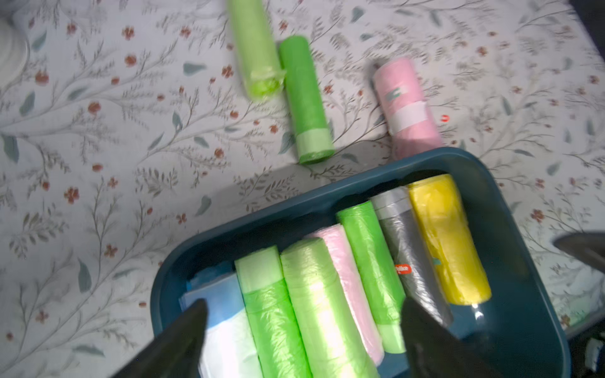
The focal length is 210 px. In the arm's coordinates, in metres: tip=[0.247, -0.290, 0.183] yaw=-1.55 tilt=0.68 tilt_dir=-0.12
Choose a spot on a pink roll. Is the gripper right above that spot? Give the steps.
Pink roll: pixel (412, 128)
Going straight down, the gripper lands at: (290, 273)
Gap right in the picture ≈ 0.150 m
Gap up in the picture ≈ 0.150 m
Picture right, in the arm's axes = (cos(yaw), sin(yaw)) = (cos(-1.55), sin(-1.55)) = (0.021, -1.000)
Picture up, in the arm's axes = (-sin(yaw), cos(yaw)) = (1.000, 0.021)
Move = gap right * picture right + gap up * picture up = 0.150 * (0.021, -1.000) + 0.150 * (1.000, 0.021) = (0.153, -0.147) m
Goal = tip + move = (0.247, -0.290) + (0.153, -0.147) = (0.400, -0.437) m
Distance to move = sqrt(0.153^2 + (-0.147)^2) = 0.212 m
Lined up (within 0.02 m)? 0.212 >= 0.02, so no
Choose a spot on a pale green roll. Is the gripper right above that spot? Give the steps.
Pale green roll: pixel (337, 355)
Going straight down, the gripper lands at: (290, 273)
Gap right in the picture ≈ 0.036 m
Gap up in the picture ≈ -0.057 m
Picture right, in the arm's axes = (cos(yaw), sin(yaw)) = (cos(-1.55), sin(-1.55)) = (0.021, -1.000)
Picture up, in the arm's axes = (-sin(yaw), cos(yaw)) = (1.000, 0.021)
Move = gap right * picture right + gap up * picture up = 0.036 * (0.021, -1.000) + (-0.057) * (1.000, 0.021) = (-0.056, -0.037) m
Goal = tip + move = (0.247, -0.290) + (-0.056, -0.037) = (0.191, -0.327) m
Distance to move = sqrt((-0.056)^2 + (-0.037)^2) = 0.067 m
Lined up (within 0.02 m)? 0.067 >= 0.02, so no
